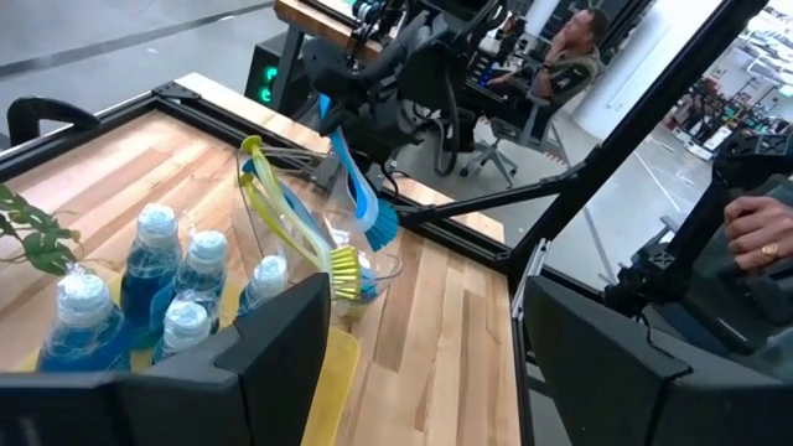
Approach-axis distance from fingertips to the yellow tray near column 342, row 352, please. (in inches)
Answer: 11.3 inches.
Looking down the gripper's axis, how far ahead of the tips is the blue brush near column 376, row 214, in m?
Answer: 0.337 meters.
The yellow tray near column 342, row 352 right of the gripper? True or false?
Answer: False.
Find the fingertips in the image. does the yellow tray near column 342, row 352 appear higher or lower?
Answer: Lower.
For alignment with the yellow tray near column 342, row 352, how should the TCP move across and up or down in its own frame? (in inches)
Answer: Left 3.0 inches; down 9.4 inches.
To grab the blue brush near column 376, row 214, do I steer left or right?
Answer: Left.
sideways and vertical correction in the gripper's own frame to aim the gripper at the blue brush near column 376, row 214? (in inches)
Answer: Left 1.5 inches; down 3.5 inches.
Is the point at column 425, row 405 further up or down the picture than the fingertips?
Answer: Down.
